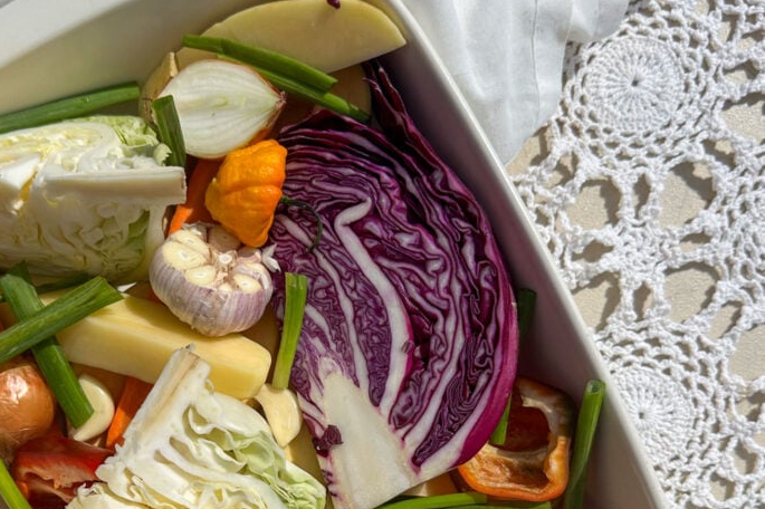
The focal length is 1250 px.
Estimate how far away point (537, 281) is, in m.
0.490
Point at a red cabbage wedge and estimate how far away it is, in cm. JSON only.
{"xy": [390, 301], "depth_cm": 49.6}
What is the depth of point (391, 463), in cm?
49.7
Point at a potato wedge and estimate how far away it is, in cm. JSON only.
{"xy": [311, 31], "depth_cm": 47.9}
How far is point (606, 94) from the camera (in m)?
0.557
